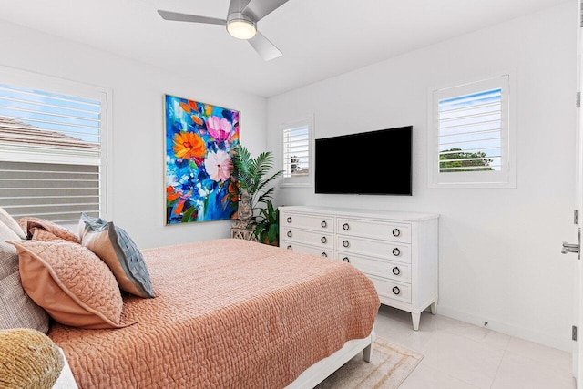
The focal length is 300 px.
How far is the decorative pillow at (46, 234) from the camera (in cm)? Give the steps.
Edge pixels: (31, 236), (62, 239)
Actual size ≈ 13.4 cm
Size in pixels = √((62 − 31)² + (239 − 236)²) = 31 px
Distance from the camera = focal length × actual size / size in pixels = 300 × 13.4 / 31 = 129.7 cm
